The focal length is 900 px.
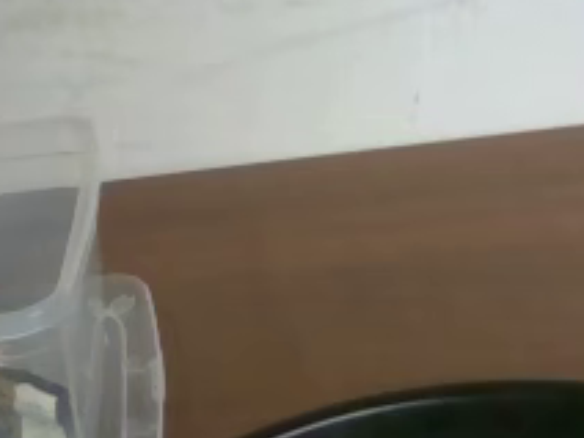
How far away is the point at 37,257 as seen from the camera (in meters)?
0.45

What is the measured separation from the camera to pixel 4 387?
30.3cm

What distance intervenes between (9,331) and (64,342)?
0.076 feet

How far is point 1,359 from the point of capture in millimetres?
275

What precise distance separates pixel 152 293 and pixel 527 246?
20.0cm

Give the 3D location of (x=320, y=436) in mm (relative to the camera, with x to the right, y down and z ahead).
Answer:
(11, 83, 343)

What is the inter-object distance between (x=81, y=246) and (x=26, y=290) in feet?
0.54

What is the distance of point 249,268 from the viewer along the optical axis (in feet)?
1.63

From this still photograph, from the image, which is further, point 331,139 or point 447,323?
point 331,139

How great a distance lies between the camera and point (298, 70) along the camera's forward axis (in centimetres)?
60.2

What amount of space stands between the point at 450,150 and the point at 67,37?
26.1 cm

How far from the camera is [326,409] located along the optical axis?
1.153ft

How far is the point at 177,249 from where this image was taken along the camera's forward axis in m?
0.52

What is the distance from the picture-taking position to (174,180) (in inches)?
23.97

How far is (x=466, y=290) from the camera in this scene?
0.47 metres

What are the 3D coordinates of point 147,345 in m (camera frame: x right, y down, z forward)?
(-0.070, 0.061, 0.425)

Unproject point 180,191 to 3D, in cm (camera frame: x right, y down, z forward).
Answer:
(-7.5, -1.8, 59.4)

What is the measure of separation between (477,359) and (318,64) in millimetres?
259

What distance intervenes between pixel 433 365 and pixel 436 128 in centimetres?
25.8

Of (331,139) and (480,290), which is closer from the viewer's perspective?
(480,290)
